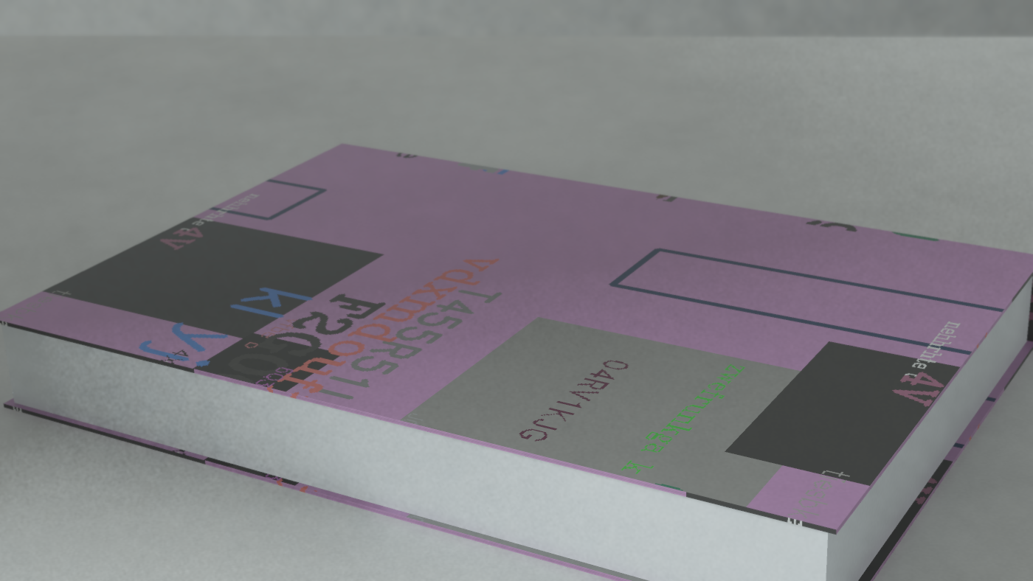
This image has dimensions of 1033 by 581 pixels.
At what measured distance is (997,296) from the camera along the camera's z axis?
14.76 inches

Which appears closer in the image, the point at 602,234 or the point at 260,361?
the point at 260,361

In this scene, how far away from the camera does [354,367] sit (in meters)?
0.353

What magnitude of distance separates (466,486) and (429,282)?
7.6cm

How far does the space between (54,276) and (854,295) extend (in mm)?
219

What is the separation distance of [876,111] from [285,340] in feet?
0.918

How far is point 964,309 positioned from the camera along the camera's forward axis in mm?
369

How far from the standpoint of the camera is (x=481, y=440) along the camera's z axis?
0.321 m

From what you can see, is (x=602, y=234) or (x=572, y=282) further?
(x=602, y=234)

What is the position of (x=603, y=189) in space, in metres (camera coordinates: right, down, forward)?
(0.023, -0.027, 0.447)

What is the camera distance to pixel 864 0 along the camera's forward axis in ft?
11.680

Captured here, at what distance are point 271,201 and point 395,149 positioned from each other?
0.114 m

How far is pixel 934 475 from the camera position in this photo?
34.7 cm

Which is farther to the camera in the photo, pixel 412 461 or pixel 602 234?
pixel 602 234

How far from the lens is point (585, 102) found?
59.6 centimetres

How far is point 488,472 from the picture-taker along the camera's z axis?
12.81 inches

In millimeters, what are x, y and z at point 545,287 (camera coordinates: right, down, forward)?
(7, -1, 388)

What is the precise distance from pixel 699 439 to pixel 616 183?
0.684 ft

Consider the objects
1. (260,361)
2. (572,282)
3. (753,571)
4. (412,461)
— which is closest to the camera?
(753,571)

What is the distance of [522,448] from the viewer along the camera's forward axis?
0.318 m

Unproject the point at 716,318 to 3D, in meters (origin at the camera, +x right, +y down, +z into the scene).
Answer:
(0.043, 0.006, 0.369)

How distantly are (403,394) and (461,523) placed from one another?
0.093 ft

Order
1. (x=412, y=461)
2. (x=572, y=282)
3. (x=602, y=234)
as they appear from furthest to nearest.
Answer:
(x=602, y=234)
(x=572, y=282)
(x=412, y=461)
